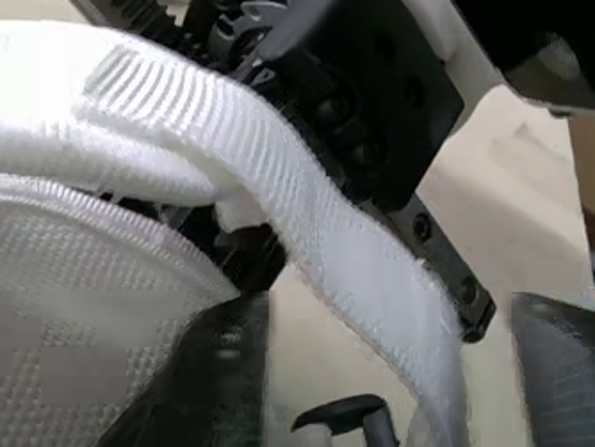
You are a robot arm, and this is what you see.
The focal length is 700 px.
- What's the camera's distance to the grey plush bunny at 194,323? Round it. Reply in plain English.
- I can't find the grey plush bunny in this picture.
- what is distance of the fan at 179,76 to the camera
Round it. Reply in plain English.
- I can't answer that: there isn't a fan in the photo.
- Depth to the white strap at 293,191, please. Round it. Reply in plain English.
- Estimated at 0.08 m.
